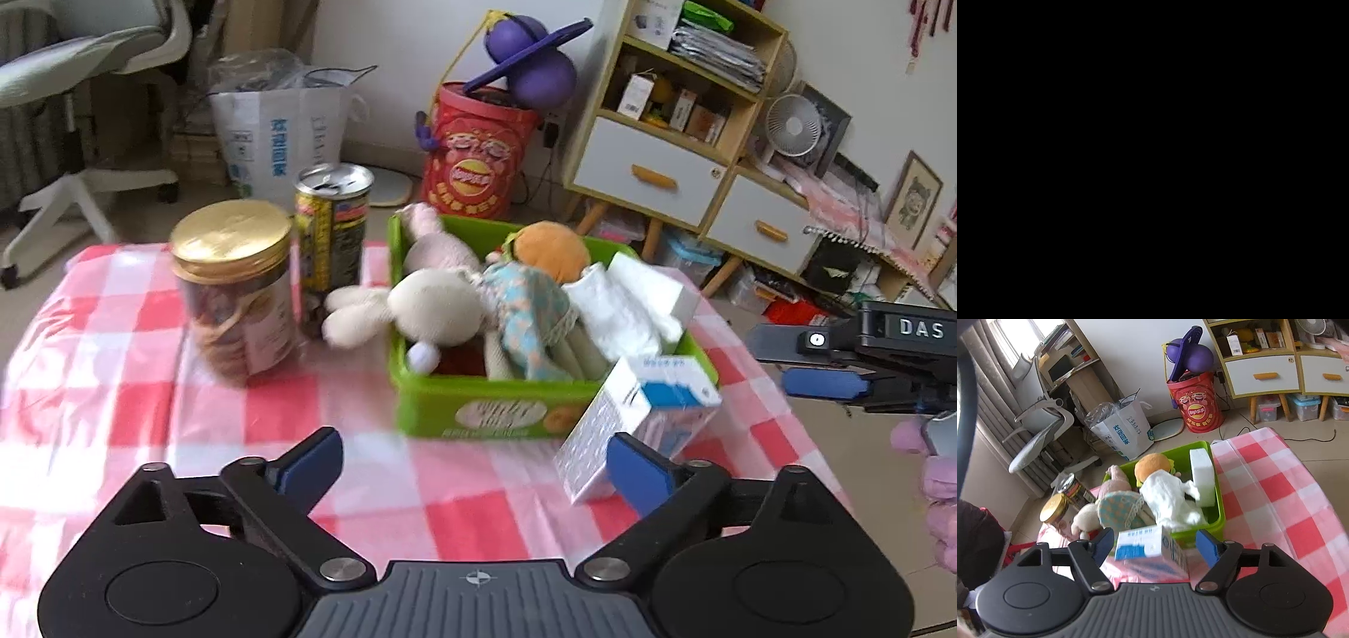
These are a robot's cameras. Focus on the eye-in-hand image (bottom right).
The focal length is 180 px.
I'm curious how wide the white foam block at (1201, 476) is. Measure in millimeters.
33 mm
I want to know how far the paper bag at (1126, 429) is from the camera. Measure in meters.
1.078 m
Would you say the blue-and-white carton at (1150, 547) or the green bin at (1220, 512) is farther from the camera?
the green bin
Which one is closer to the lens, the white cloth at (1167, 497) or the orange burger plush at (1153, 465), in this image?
the white cloth
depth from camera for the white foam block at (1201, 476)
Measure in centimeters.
25.6 cm
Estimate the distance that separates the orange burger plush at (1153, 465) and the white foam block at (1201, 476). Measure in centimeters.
10.5 cm
